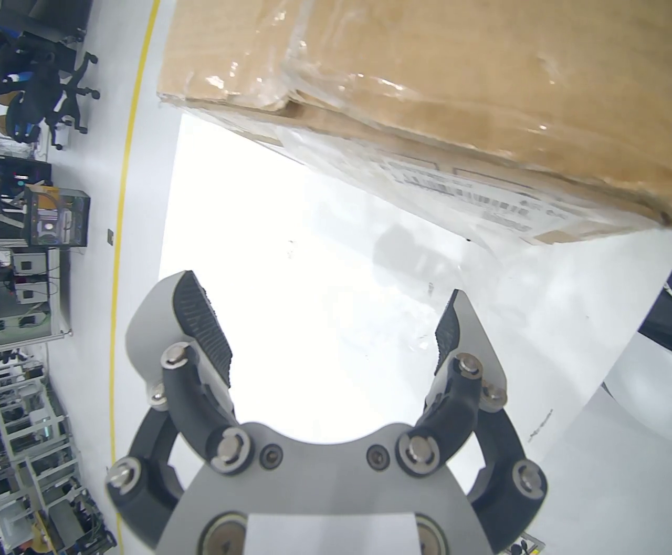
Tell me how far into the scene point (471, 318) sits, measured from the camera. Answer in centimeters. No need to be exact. 10 centimeters
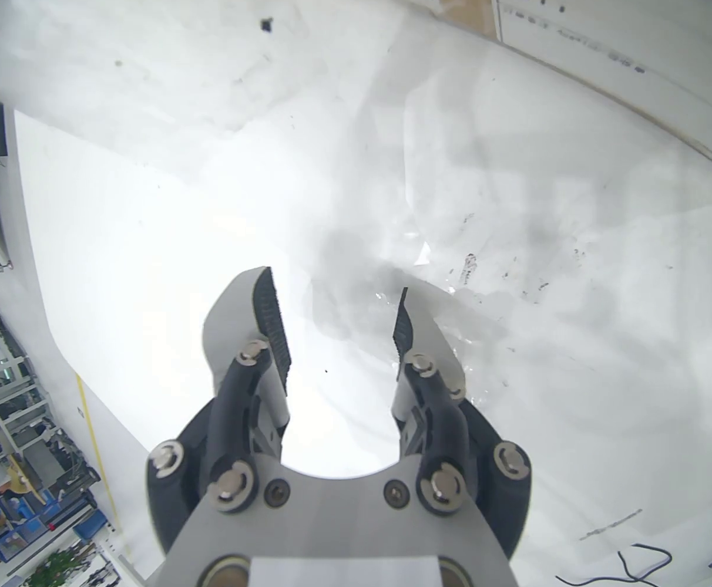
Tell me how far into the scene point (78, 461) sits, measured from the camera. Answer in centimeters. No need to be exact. 314 centimeters
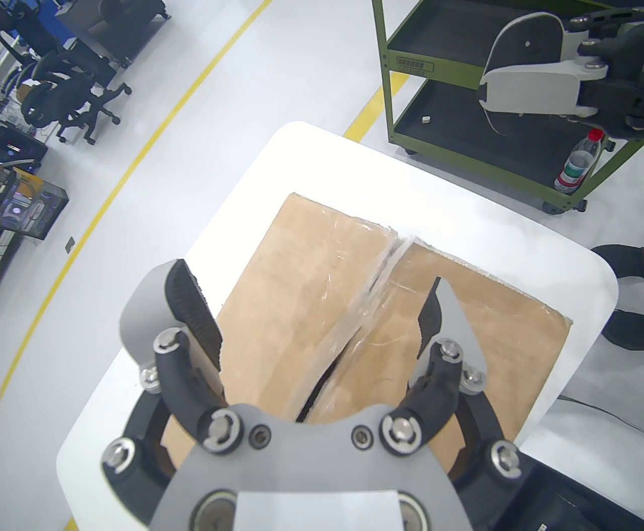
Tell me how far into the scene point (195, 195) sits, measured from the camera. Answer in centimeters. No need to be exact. 144 centimeters
